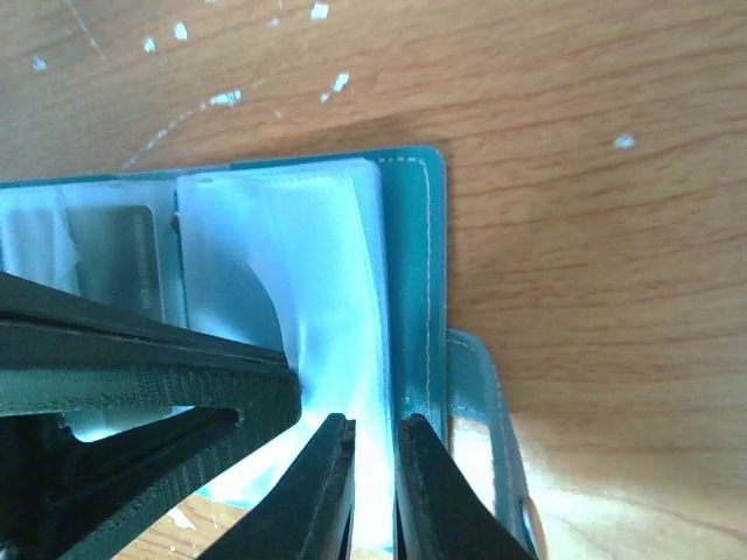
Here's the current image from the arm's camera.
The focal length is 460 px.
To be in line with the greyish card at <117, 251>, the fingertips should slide 8.2cm to the left.
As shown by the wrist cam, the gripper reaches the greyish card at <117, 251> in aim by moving up.
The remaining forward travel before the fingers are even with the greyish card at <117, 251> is 5.9cm.
